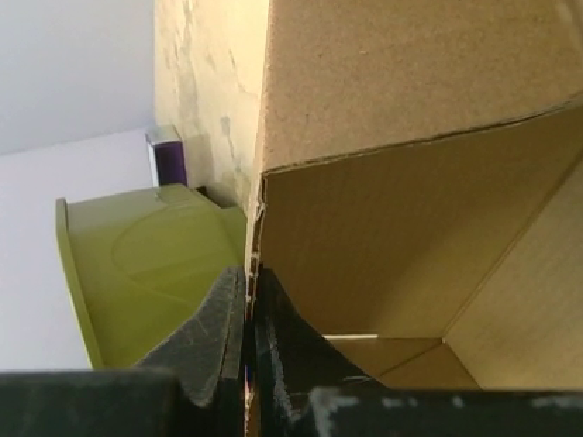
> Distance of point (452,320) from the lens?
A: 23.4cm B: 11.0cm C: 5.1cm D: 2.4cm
A
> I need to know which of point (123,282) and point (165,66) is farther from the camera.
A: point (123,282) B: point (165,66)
B
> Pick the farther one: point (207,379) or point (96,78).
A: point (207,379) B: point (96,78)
B
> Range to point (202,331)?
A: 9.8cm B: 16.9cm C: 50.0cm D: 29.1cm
A
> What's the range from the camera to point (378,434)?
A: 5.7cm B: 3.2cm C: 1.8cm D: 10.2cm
B
